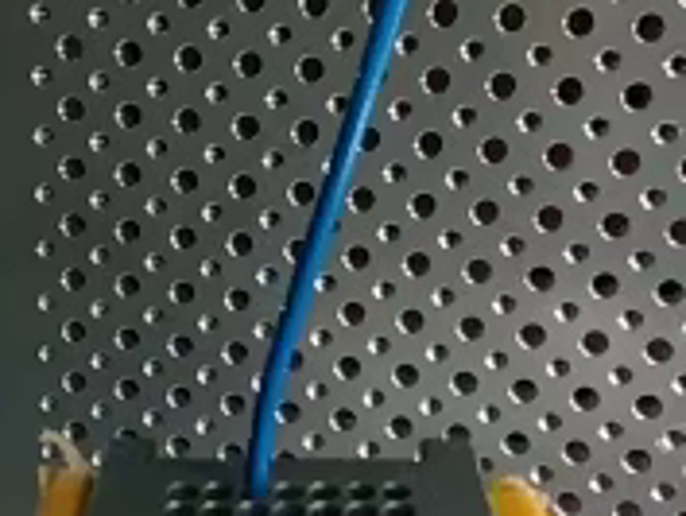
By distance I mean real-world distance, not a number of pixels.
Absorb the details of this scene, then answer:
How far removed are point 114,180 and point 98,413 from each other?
90mm

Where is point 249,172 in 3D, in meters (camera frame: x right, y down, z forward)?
(-0.031, -0.028, 0.388)

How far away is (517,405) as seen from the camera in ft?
1.308

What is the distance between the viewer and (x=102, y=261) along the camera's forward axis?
0.405 meters

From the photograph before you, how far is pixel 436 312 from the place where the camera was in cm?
39.3

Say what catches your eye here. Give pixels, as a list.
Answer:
- blue cable (339, 176)

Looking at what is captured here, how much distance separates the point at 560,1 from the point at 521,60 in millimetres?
20

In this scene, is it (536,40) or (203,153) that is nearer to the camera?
(536,40)

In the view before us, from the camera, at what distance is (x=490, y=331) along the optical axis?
1.286 ft

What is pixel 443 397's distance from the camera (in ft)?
1.317

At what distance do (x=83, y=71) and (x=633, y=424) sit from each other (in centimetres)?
21.7

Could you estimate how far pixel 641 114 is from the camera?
365 mm

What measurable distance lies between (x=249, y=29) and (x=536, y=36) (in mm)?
89

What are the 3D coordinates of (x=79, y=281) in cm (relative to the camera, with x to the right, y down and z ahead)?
(-9.3, 0.8, 40.8)

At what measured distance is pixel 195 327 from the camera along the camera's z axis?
1.336 feet

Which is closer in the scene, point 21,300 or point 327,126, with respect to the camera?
point 327,126

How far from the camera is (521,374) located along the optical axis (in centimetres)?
39.5

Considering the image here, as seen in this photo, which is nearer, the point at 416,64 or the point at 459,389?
the point at 416,64
